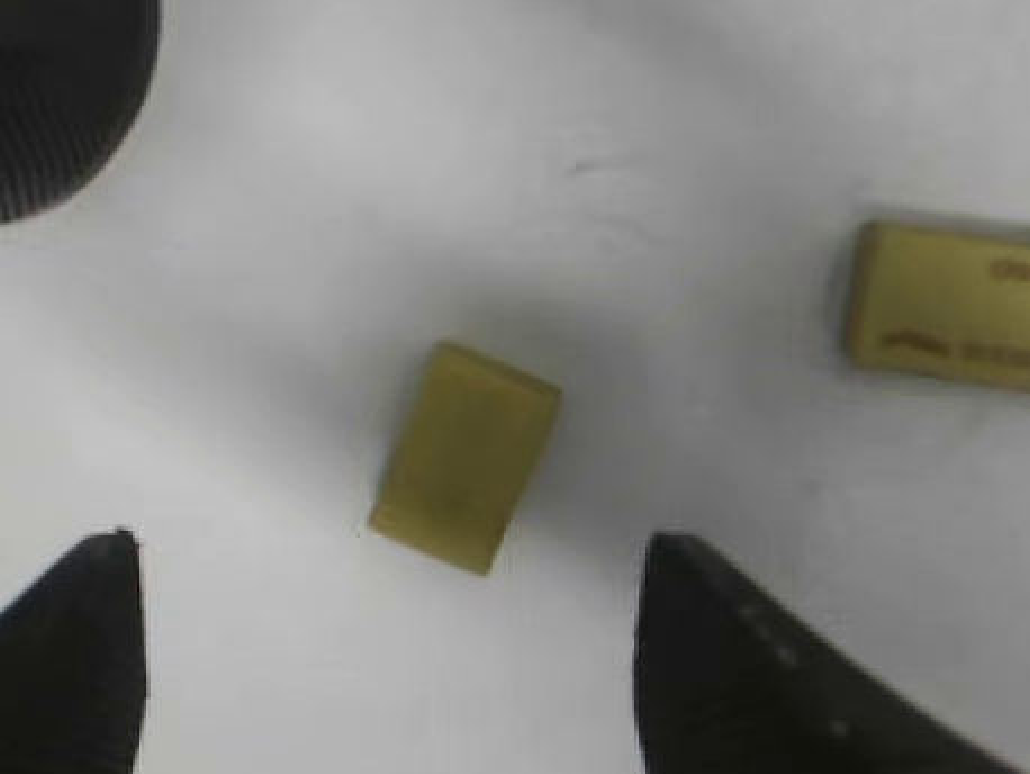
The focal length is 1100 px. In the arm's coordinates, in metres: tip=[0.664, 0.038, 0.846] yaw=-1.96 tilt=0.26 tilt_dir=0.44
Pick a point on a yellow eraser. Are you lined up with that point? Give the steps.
Yellow eraser: pixel (466, 457)
Going straight down, the gripper lands at: (456, 448)
Offset right in the image ≈ 0.002 m
Offset up in the image ≈ -0.001 m
Image right, in the arm's axes = (cos(yaw), sin(yaw)) = (cos(-1.96), sin(-1.96)) = (-0.379, -0.925)
Image up, in the arm's axes = (-sin(yaw), cos(yaw)) = (0.925, -0.379)
Move = offset right · image right + offset up · image up = 0.002 · (-0.379, -0.925) + (-0.001) · (0.925, -0.379) = (-0.002, -0.001) m
New position = tip + move = (0.664, 0.038) + (-0.002, -0.001) = (0.662, 0.037) m
Length of the move = √((-0.002)² + (-0.001)²) = 0.002 m
Lined up (within 0.02 m)? 0.002 < 0.02, so yes
